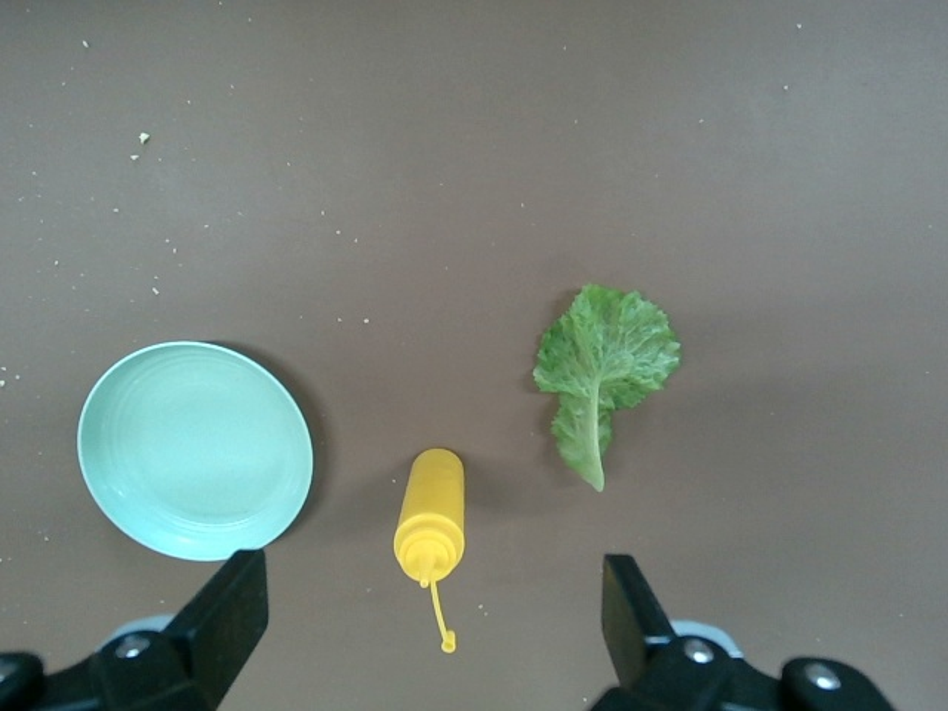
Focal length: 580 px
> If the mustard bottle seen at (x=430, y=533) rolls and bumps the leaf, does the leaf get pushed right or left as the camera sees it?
Right.
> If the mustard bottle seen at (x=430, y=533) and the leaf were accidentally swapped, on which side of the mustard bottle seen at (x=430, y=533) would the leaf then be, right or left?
Left.
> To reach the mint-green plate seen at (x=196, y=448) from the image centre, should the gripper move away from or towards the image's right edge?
Away from.
